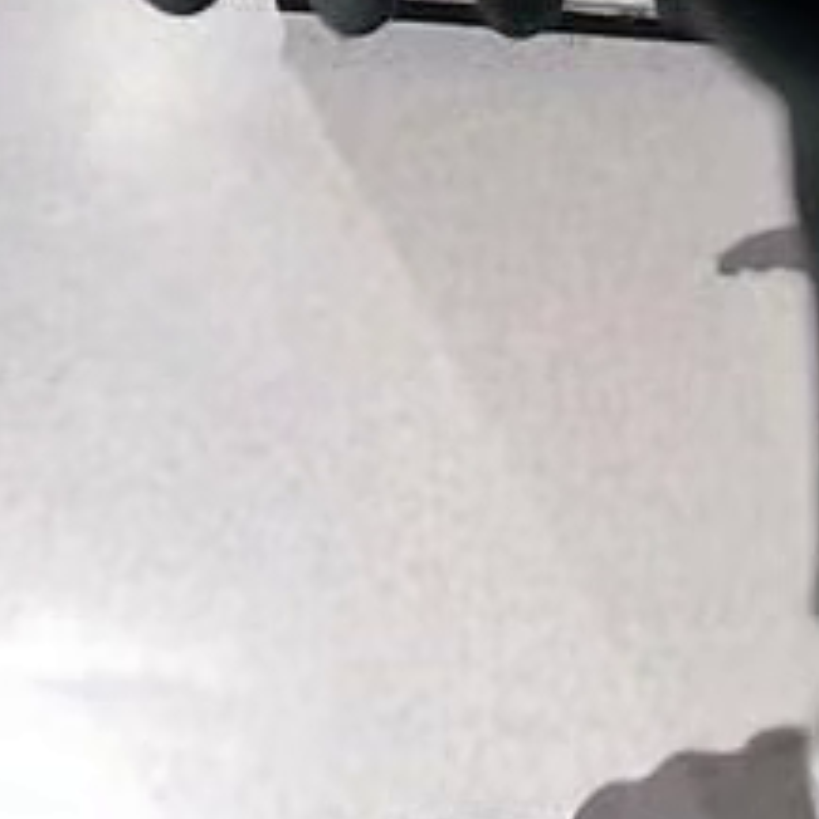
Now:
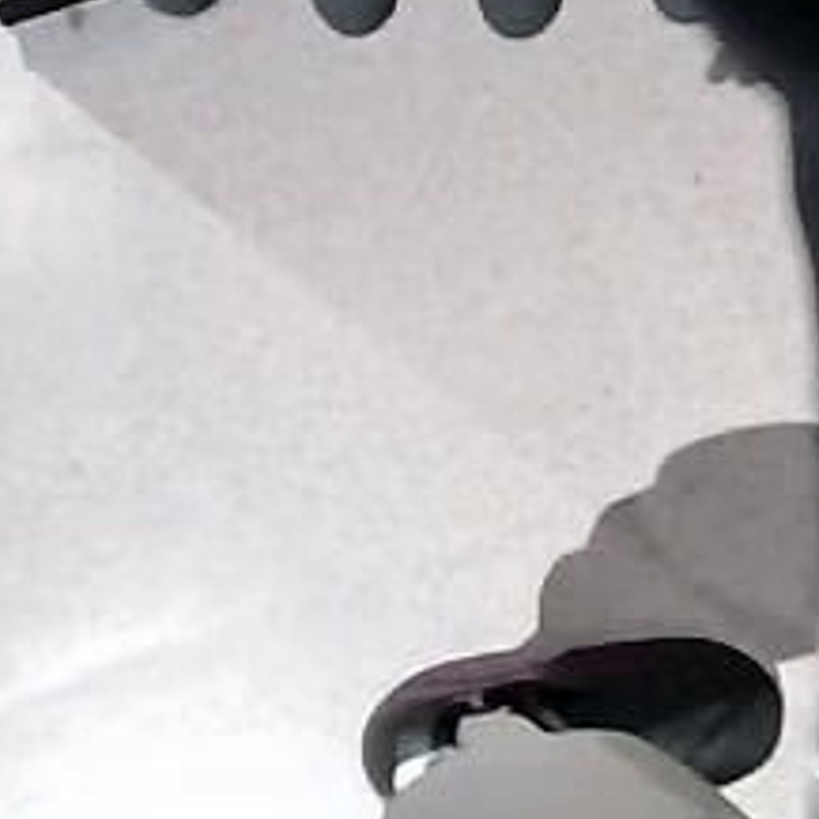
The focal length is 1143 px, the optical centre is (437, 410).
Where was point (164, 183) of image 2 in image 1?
[371, 221]
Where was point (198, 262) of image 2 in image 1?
[373, 311]
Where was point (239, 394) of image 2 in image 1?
[360, 458]
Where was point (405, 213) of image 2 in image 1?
[595, 348]
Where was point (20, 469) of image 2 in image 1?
[118, 442]
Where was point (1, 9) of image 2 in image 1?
out of view
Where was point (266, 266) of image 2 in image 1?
[437, 342]
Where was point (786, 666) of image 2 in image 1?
out of view
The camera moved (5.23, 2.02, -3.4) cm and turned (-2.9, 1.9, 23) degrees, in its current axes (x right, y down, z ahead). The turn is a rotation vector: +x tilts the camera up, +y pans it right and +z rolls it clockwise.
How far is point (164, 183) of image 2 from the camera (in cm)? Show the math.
Match in image 1: (371, 221)
Lens distortion: small
Corrected for the turn = (371, 221) rotated by (2.9, -1.9, -23) degrees = (252, 211)
Shift in x = 252 − 164 = 88 px
Pixels from centre = 252 − 437 = -185 px
Depth = (focal length × move right − pixels from centre × move ahead) / shift = (1143 × 5.23 − (-185) × (-3.4)) / 88 = (5977.89 − 629) / 88 = 5348.89 / 88 = 60.8 cm
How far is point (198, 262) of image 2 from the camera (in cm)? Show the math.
Match in image 1: (373, 311)
Lens distortion: small
Corrected for the turn = (373, 311) rotated by (2.9, -1.9, -23) degrees = (290, 294)
Shift in x = 290 − 198 = 92 px
Pixels from centre = 290 − 437 = -147 px
Depth = (focal length × move right − pixels from centre × move ahead) / shift = (1143 × 5.23 − (-147) × (-3.4)) / 92 = (5977.89 − 499.8) / 92 = 5478.09 / 92 = 59.5 cm
